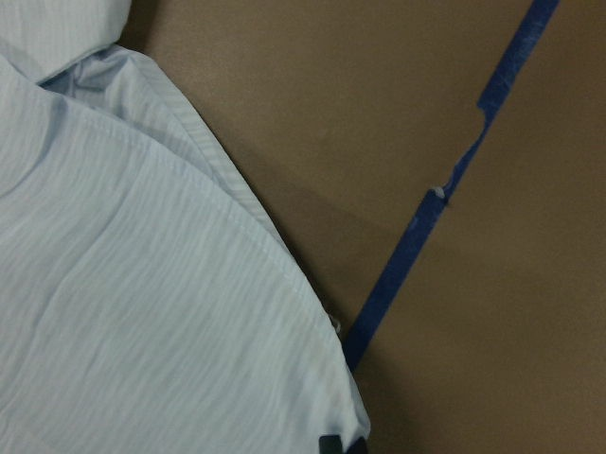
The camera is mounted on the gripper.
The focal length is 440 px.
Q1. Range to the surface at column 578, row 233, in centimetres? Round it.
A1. 18 centimetres

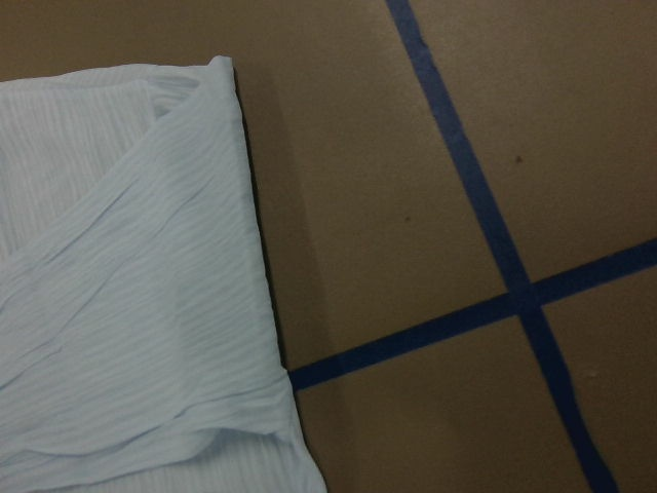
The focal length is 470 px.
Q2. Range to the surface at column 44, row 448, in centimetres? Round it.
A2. 26 centimetres

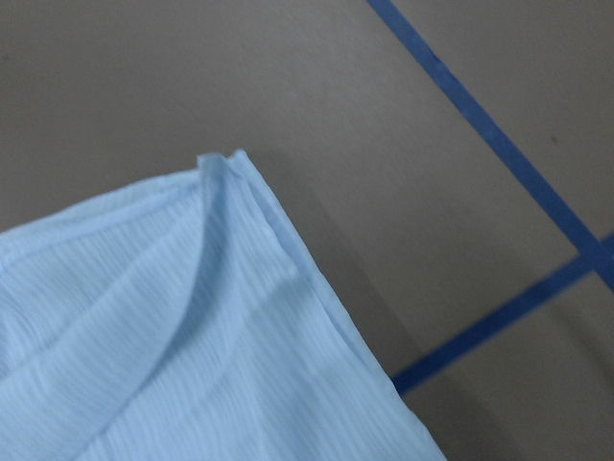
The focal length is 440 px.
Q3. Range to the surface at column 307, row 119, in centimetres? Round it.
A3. 25 centimetres

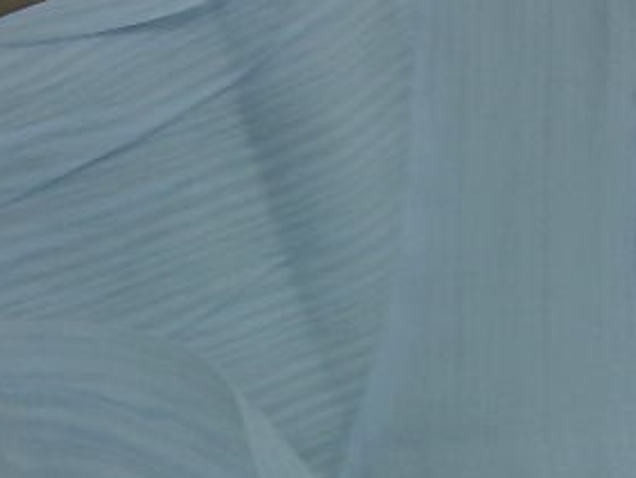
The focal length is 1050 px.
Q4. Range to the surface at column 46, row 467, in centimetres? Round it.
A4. 28 centimetres

